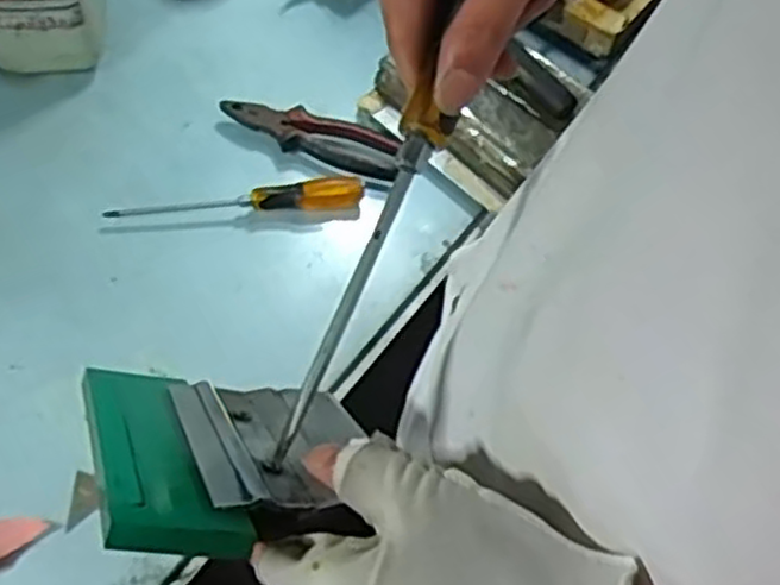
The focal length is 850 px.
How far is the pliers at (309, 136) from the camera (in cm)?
86.3
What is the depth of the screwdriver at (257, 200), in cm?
81.7
